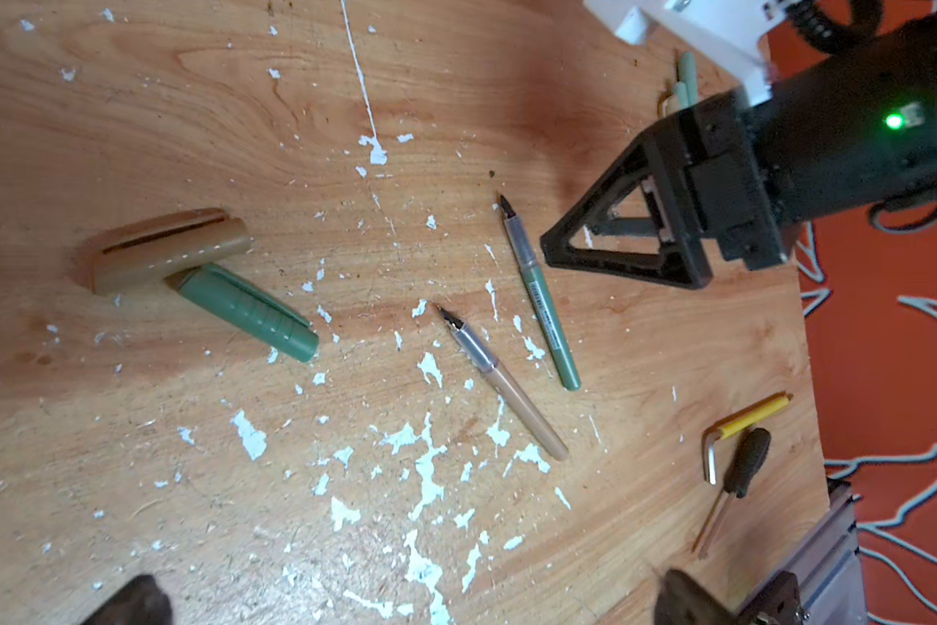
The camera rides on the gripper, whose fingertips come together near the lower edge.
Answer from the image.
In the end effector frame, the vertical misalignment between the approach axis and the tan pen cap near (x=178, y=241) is 28 mm up.
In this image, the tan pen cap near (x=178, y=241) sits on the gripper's left.
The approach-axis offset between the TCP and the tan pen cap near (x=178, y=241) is 119 mm.
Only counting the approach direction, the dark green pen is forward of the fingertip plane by 215 mm.
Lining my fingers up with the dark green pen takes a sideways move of 84 mm to the right.
